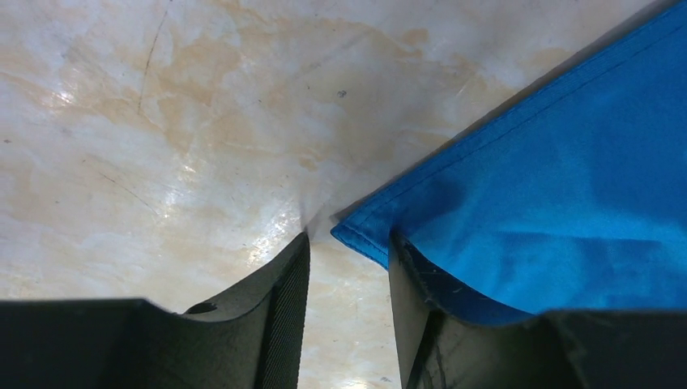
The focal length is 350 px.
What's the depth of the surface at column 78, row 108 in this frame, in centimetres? 10.9 centimetres.
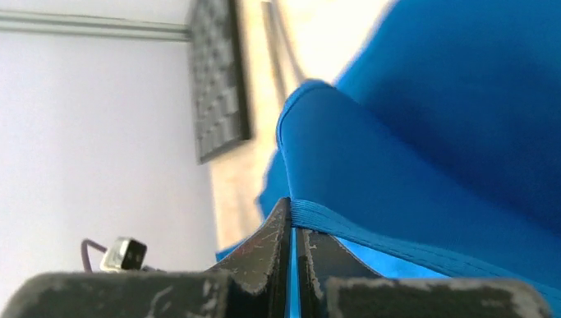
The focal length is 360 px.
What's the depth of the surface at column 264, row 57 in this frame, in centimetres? 45.5 centimetres.
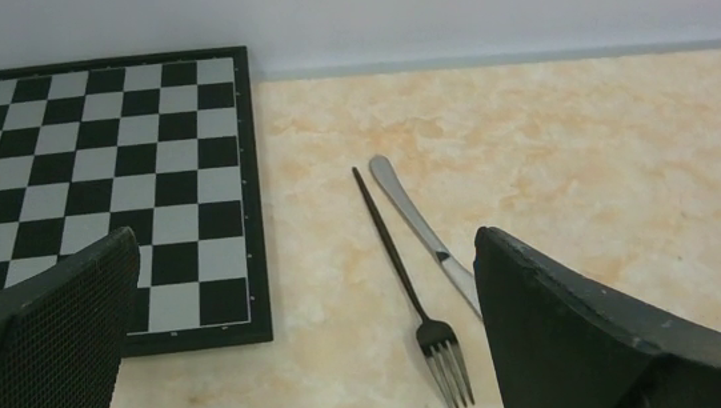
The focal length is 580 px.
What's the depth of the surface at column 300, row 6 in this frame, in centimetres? 55.6 centimetres.
